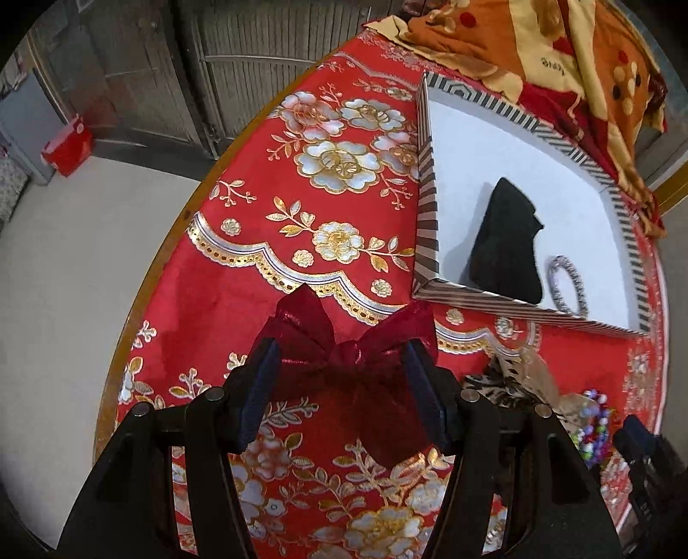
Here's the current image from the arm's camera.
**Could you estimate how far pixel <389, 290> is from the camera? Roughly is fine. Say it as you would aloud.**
sixteen centimetres

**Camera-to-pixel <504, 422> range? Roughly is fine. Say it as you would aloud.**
seven centimetres

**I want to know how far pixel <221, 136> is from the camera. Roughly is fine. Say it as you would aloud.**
one hundred one centimetres

